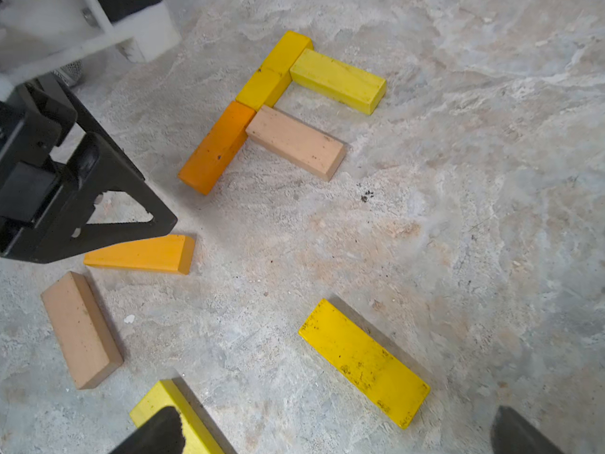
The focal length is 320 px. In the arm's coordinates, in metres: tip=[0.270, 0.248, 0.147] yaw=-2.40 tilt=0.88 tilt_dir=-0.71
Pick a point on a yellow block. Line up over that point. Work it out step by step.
Yellow block: at (362, 362)
Going straight down, the gripper lands at: (361, 401)
Offset right in the image: about 0.002 m
Offset up in the image: about 0.023 m
Image right, in the arm's axes = (cos(yaw), sin(yaw)) = (cos(-2.40), sin(-2.40)) = (-0.737, -0.675)
Image up, in the arm's axes = (-sin(yaw), cos(yaw)) = (0.675, -0.737)
Move = offset right * image right + offset up * image up = 0.002 * (-0.737, -0.675) + 0.023 * (0.675, -0.737) = (0.014, -0.018) m
New position = tip + move = (0.270, 0.248) + (0.014, -0.018) = (0.284, 0.230) m
Length of the move = sqrt(0.014^2 + (-0.018)^2) = 0.023 m
Lined up to begin with (within 0.02 m)? 0.023 >= 0.02, so no
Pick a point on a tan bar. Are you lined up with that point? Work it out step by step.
Tan bar: at (296, 141)
Going straight down, the gripper lands at: (361, 401)
Offset right in the image: about -0.050 m
Offset up in the image: about 0.195 m
Image right, in the arm's axes = (cos(yaw), sin(yaw)) = (cos(-2.40), sin(-2.40)) = (-0.737, -0.675)
Image up, in the arm's axes = (-sin(yaw), cos(yaw)) = (0.675, -0.737)
Move = offset right * image right + offset up * image up = -0.050 * (-0.737, -0.675) + 0.195 * (0.675, -0.737) = (0.168, -0.110) m
New position = tip + move = (0.270, 0.248) + (0.168, -0.110) = (0.438, 0.138) m
Length of the move = sqrt(0.168^2 + (-0.110)^2) = 0.201 m
Lined up (within 0.02 m)? 0.201 >= 0.02, so no
